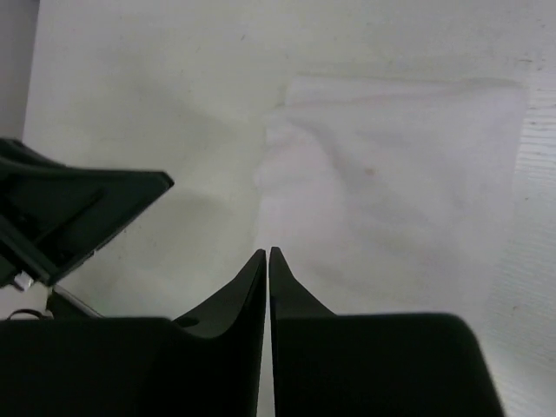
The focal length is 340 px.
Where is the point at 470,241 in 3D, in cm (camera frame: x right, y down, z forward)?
(12.5, 1.9, 22.2)

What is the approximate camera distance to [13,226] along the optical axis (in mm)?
190

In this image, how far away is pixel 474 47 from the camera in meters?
0.220

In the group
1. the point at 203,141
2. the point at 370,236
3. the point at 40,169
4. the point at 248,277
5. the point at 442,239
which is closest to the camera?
the point at 248,277

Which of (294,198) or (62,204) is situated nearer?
(62,204)

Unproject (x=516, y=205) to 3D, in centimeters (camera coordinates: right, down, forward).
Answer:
(14.7, -0.4, 20.9)

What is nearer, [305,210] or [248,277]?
[248,277]

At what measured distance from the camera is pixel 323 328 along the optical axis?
0.033 metres

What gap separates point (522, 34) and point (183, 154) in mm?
291

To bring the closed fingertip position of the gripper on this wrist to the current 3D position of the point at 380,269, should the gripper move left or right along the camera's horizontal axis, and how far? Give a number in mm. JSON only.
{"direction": "right", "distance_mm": 79}

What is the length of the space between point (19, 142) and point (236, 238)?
0.596 feet

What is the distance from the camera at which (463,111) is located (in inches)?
8.81

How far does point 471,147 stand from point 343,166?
0.288 feet

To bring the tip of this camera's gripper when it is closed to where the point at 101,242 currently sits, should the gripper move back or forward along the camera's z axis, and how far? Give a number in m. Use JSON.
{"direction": "forward", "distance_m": 0.059}

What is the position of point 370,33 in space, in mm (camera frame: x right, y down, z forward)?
(68, -134, 254)

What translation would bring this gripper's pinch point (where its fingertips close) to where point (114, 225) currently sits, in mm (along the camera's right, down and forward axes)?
(-98, -11, 62)

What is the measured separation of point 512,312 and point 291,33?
0.265 m

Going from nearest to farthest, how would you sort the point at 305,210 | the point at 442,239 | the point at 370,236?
the point at 442,239, the point at 370,236, the point at 305,210

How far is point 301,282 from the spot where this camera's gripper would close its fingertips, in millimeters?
141

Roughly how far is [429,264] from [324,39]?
7.53 inches

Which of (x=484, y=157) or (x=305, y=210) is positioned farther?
(x=305, y=210)

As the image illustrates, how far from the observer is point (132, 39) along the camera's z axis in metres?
0.394

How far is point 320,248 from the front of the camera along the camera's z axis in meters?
0.275

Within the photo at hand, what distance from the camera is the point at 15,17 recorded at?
52.9 centimetres

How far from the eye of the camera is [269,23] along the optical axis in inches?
11.76

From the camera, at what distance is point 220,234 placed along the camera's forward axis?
0.327 metres
